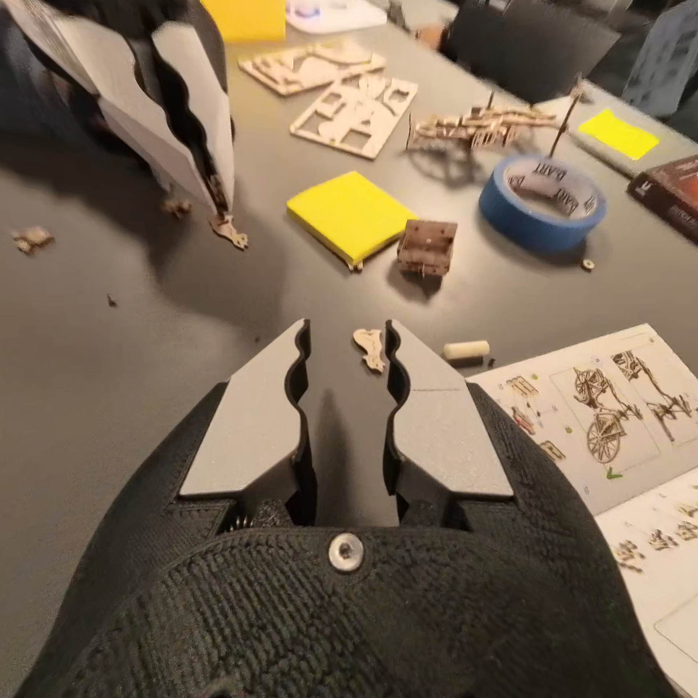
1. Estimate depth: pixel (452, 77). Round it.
Approx. 40 centimeters
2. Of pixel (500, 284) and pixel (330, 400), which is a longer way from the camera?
Pixel (500, 284)
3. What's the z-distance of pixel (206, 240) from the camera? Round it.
Approx. 21 centimeters
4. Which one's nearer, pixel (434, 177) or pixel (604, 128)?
Pixel (434, 177)
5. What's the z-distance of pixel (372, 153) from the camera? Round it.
Approx. 28 centimeters
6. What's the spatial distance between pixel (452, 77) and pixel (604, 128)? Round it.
Approx. 20 centimeters
